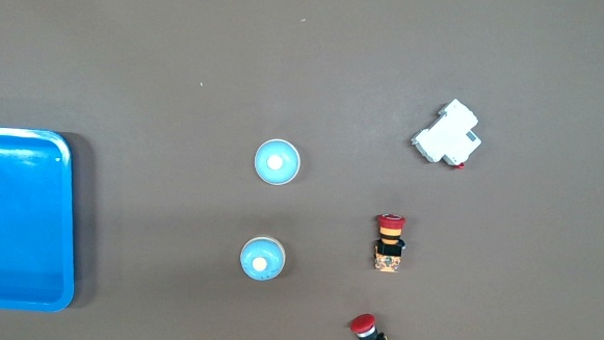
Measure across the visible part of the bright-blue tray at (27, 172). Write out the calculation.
Real size ≈ 26.0 cm
Edges: (28, 130), (28, 309)
Size in the image = 309 − 130 = 179 px
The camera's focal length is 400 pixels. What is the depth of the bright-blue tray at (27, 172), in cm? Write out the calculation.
Distance = focal length × real size ÷ size in the image = 400 × 26.0 ÷ 179 = 58.1 cm
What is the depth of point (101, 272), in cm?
60.7
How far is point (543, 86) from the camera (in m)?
0.546
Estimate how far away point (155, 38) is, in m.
0.561
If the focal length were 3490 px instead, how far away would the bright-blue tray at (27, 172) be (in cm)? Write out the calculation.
Distance = focal length × real size ÷ size in the image = 3490 × 26.0 ÷ 179 = 506.9 cm
